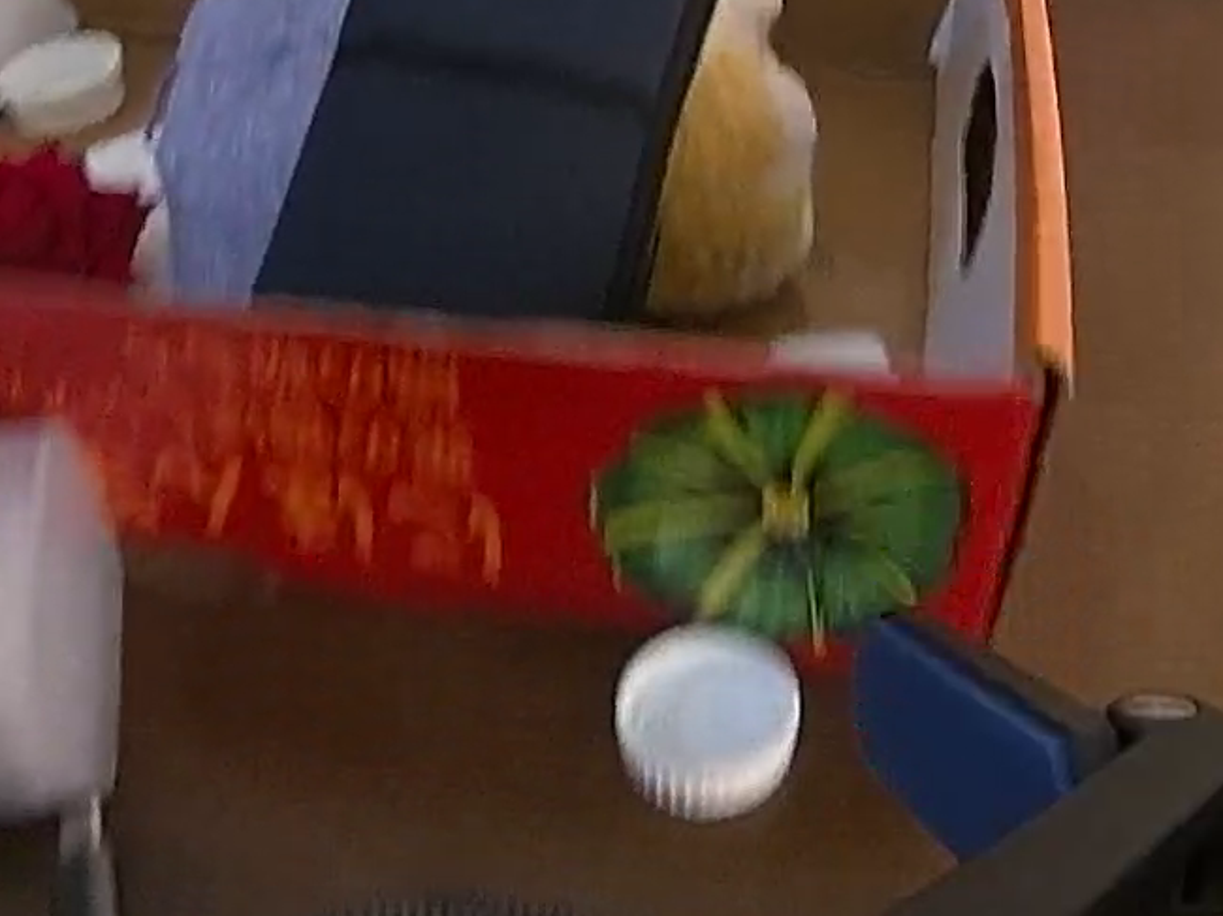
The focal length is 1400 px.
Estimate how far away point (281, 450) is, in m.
0.23
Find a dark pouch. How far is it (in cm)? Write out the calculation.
Location: (488, 147)
Endpoints: (346, 18), (682, 101)
Apparent size = sqrt((682 - 346)**2 + (101 - 18)**2) = 346 px
Physical size ~ 6.9 cm
Depth = focal length * physical size / apparent size = 1400 * 6.9 / 346 = 27.9 cm
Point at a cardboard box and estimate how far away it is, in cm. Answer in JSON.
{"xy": [382, 454], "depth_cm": 22.7}
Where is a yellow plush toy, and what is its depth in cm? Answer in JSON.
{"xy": [738, 198], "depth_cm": 28.4}
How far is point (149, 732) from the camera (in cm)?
24.1
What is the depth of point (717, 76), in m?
0.29
